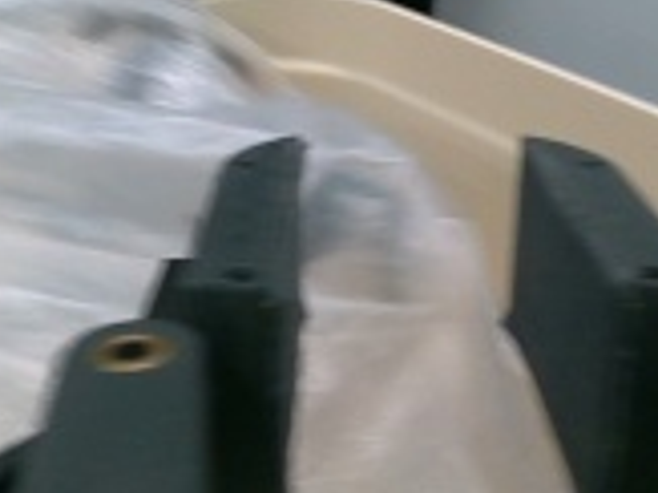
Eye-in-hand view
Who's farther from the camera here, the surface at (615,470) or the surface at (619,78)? The surface at (619,78).
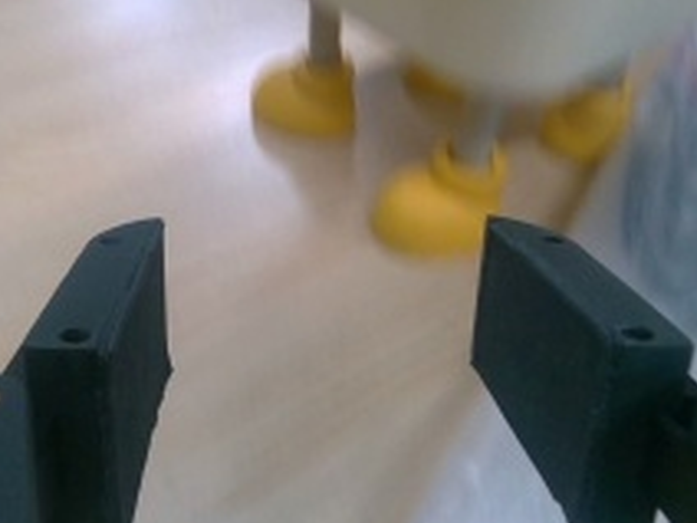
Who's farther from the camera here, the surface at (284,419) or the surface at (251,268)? The surface at (251,268).
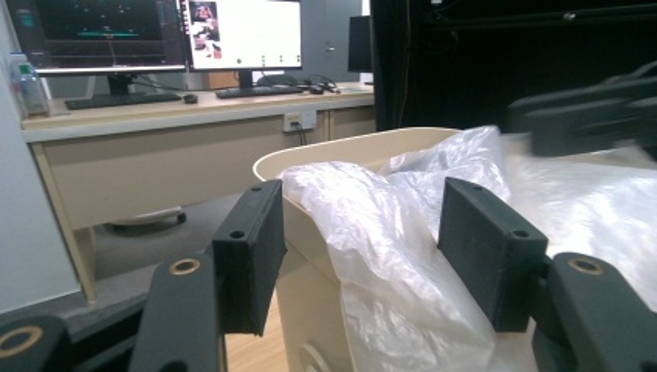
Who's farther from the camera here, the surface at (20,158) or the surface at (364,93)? The surface at (364,93).
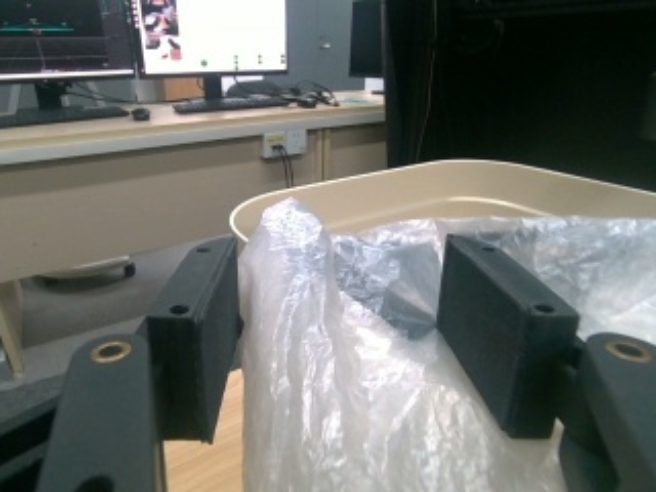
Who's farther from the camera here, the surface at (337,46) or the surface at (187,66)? The surface at (337,46).
